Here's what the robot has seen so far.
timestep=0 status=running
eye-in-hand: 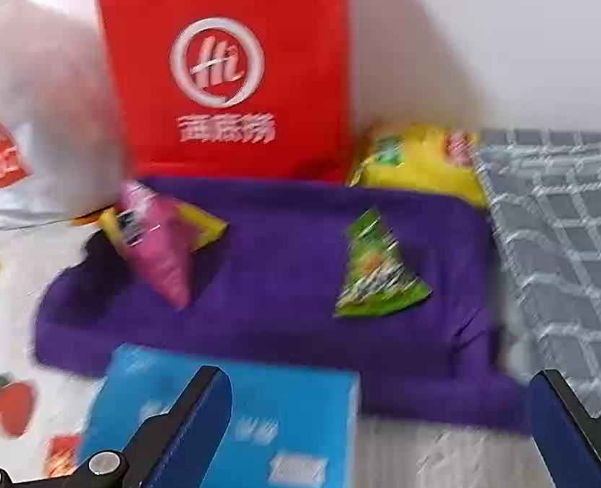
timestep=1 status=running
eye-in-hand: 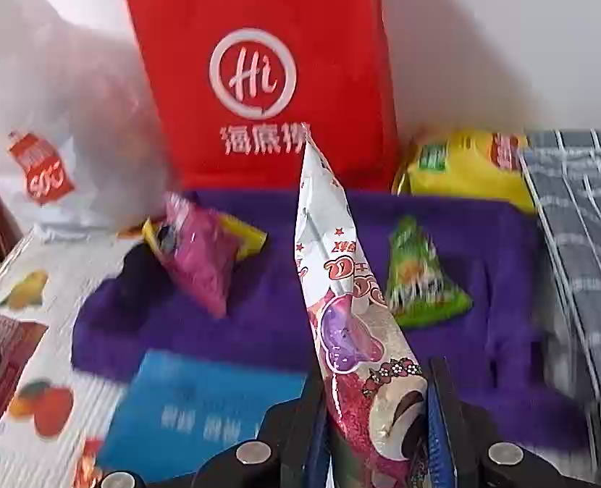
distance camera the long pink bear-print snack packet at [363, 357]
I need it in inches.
3.9
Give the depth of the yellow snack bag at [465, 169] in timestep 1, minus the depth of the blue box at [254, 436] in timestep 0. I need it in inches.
7.2
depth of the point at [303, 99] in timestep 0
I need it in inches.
14.7
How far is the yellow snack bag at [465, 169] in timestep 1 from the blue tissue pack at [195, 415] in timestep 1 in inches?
12.6
